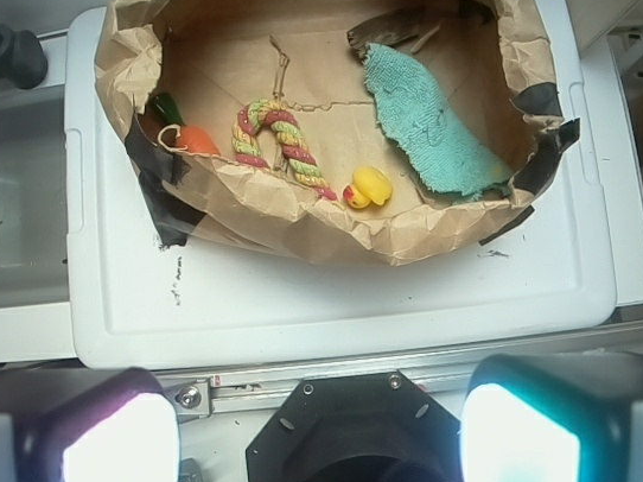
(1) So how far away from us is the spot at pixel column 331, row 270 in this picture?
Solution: 29.4 cm
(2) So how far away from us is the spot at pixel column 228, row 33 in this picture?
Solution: 30.2 cm
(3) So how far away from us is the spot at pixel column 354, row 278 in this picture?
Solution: 29.4 cm
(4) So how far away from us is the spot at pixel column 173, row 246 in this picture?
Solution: 29.3 cm
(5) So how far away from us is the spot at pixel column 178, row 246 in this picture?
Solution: 29.3 cm
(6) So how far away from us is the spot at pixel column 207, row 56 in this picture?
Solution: 29.9 cm
